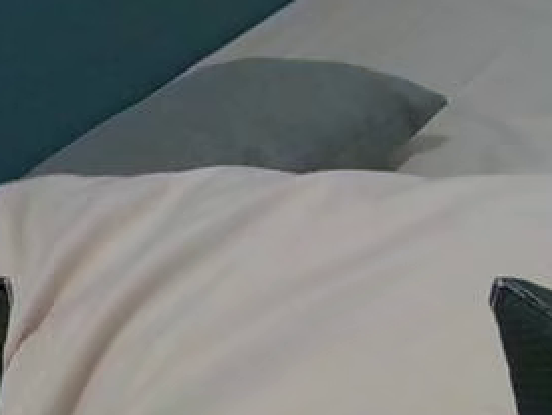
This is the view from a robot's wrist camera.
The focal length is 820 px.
Query: Where along the depth axis is pixel (x=262, y=7), counting from the camera?
Result: 1038 millimeters.
Query: how far between pixel (x=321, y=180) and pixel (x=510, y=109)
Result: 422 millimeters.
Query: Figure out whether pixel (x=321, y=180) or pixel (x=3, y=162) is nearer the camera.
Result: Pixel (x=321, y=180).
Query: Pixel (x=536, y=377) is how far from the camera?
Result: 106 millimeters.
Query: How far away from the viewer does pixel (x=77, y=357) sit?
Result: 316 millimeters.
Query: Looking at this photo, what's the depth of pixel (x=510, y=109)?
Result: 737 millimeters.
Query: Find the distance between pixel (x=194, y=15) and the camera.
Result: 978 millimeters.
Query: Straight-line distance, pixel (x=3, y=162) to pixel (x=262, y=7)?
Result: 387 millimeters.
